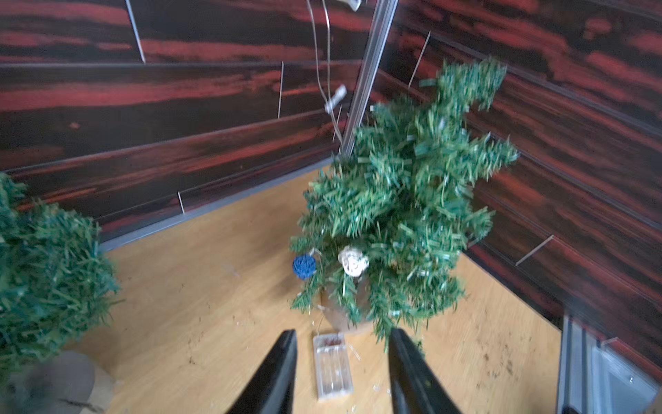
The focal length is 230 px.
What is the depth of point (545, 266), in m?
0.541
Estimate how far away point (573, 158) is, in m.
0.441
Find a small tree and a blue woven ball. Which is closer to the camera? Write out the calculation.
Small tree: pixel (389, 204), depth: about 23.8 cm
Blue woven ball: pixel (304, 265), depth: about 29.9 cm
Comparison: 23.8 < 29.9
Answer: small tree
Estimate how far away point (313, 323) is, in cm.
40.0
